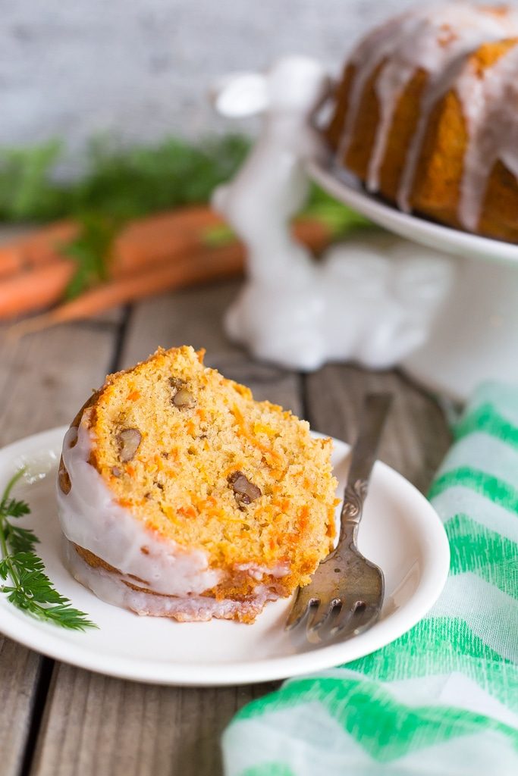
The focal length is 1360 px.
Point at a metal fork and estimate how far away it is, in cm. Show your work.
Position in the image: (346, 561)
Opposite edges: (331, 636), (378, 393)
Size in the image = sqrt((378 - 331)^2 + (636 - 393)^2) = 248 px
Actual size ≈ 7.8 cm
Distance = focal length * actual size / size in the image = 1360 * 7.8 / 248 = 42.8 cm
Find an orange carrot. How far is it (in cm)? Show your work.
Position in the image: (142, 287)
Opposite edges: (11, 329), (242, 252)
Size in the image = sqrt((242 - 11)^2 + (329 - 252)^2) = 243 px
Actual size ≈ 13.4 cm
Distance = focal length * actual size / size in the image = 1360 * 13.4 / 243 = 75.0 cm
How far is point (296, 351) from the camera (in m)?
0.652
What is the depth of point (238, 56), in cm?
86.3
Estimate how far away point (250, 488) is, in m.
0.420
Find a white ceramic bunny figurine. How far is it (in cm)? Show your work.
Position in the image: (287, 270)
Opposite edges: (240, 73), (371, 366)
Size in the image = sqrt((371 - 240)^2 + (366 - 73)^2) = 321 px
Actual size ≈ 15.6 cm
Distance = focal length * actual size / size in the image = 1360 * 15.6 / 321 = 66.1 cm
